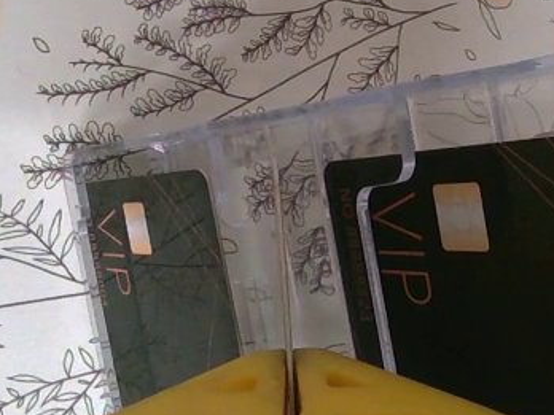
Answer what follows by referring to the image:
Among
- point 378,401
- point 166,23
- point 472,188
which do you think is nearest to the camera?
point 378,401

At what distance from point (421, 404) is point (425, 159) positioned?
4.1cm

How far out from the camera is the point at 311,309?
6.55 inches

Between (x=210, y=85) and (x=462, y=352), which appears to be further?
(x=210, y=85)

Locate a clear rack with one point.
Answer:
(245, 158)

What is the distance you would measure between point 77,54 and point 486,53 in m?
0.112

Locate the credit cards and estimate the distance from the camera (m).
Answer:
(519,302), 0.094 m

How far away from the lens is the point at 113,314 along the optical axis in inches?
5.60

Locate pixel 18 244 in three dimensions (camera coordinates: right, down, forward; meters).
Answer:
(-0.062, 0.009, 0.150)

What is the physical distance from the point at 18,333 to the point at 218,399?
3.67 inches

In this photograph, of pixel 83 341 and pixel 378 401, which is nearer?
pixel 378 401

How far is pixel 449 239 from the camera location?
0.329 feet

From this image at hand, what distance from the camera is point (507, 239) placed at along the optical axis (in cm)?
9.3

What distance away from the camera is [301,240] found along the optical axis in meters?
0.164

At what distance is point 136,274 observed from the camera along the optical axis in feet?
0.436

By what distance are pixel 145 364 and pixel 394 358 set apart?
0.175 ft

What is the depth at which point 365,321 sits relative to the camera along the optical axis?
116 millimetres

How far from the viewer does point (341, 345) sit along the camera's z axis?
0.169 meters

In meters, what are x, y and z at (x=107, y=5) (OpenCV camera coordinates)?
(-0.042, -0.050, 0.149)
